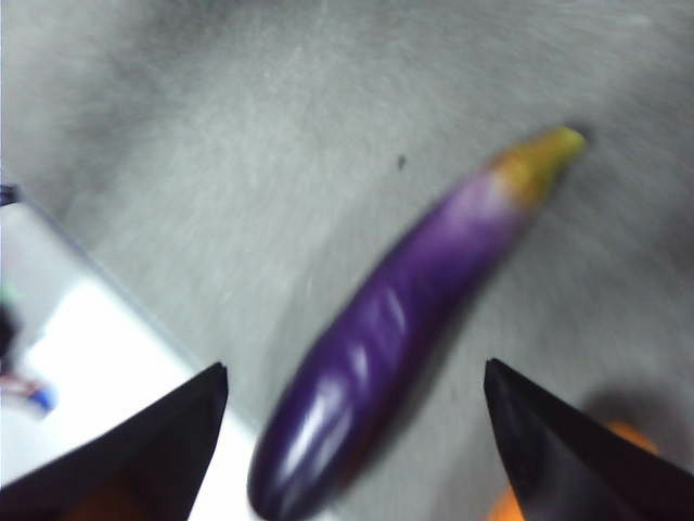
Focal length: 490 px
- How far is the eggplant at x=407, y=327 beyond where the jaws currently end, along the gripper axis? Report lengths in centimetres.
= 7.2
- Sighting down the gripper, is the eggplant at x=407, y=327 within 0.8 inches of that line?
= nope
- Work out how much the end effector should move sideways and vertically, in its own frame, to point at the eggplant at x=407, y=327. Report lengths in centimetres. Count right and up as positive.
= (2.0, -2.6)
